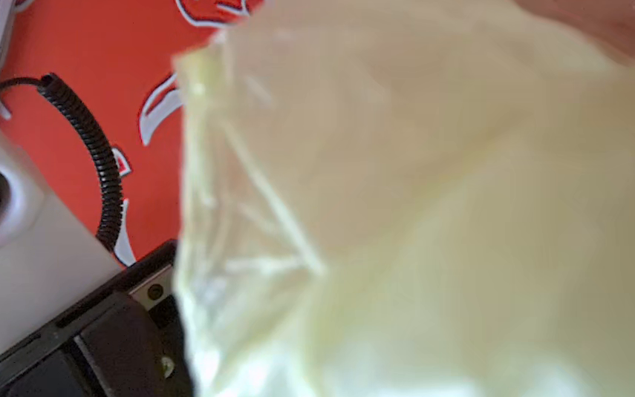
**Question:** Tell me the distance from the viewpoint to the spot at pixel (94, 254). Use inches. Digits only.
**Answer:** 6.6

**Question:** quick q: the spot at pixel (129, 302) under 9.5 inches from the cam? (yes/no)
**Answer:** Yes.

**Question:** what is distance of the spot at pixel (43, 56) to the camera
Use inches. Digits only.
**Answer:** 22.5

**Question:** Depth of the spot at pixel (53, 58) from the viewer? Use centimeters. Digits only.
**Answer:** 57.5

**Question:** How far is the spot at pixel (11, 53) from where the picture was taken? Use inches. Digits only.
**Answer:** 21.9

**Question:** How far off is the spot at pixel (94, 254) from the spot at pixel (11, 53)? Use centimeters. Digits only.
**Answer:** 50.5

